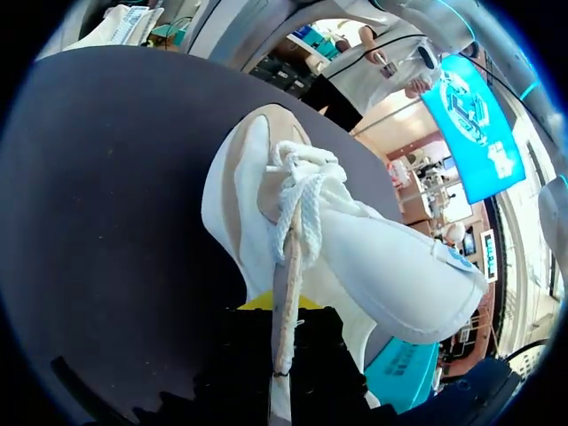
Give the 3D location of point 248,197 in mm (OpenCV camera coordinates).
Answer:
(-21, -12, 113)

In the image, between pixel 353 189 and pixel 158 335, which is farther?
pixel 353 189

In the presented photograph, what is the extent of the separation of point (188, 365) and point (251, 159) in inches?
7.52

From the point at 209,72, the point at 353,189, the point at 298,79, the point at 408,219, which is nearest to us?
the point at 209,72

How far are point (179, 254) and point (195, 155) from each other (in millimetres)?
114

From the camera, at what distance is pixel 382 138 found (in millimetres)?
3545

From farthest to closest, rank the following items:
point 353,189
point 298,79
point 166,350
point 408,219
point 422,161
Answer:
1. point 422,161
2. point 408,219
3. point 298,79
4. point 353,189
5. point 166,350

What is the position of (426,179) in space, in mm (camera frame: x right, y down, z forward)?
(3761, -990, 3756)

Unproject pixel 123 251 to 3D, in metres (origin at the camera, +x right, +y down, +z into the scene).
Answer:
(-0.140, 0.030, 0.120)

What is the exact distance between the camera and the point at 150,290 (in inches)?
5.00

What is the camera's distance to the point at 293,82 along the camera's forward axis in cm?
156.7

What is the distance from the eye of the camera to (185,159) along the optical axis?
18.6 centimetres

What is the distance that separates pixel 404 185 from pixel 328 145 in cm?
206.6

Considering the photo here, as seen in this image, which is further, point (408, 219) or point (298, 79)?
point (408, 219)

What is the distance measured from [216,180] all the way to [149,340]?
0.153 m

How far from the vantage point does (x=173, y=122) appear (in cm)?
18.4

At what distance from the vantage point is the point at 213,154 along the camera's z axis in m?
0.211

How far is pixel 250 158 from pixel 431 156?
5.429 meters

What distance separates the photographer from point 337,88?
80.6 cm

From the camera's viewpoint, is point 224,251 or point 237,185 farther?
point 224,251

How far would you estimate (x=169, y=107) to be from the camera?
184 millimetres

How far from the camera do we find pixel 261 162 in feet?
0.381

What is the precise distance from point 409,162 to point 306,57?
4265mm
